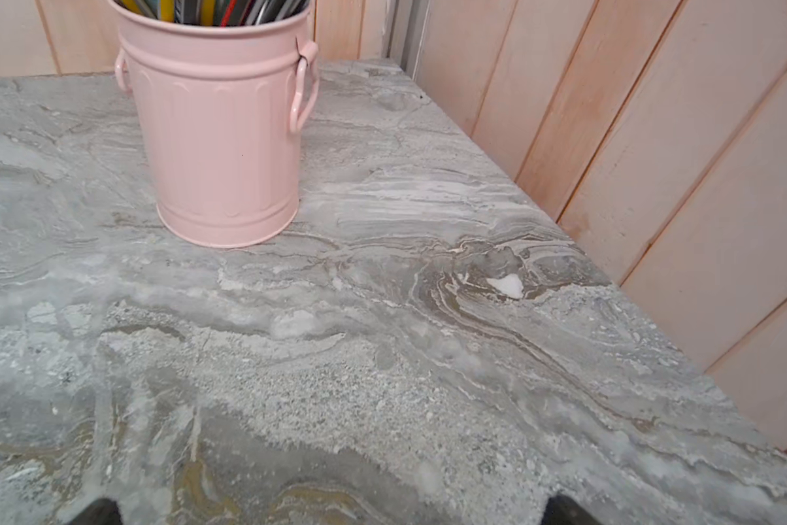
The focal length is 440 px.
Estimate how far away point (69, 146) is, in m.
0.323
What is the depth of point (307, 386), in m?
0.208
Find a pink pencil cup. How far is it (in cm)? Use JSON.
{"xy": [217, 85], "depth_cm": 19.2}
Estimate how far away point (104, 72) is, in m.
0.397
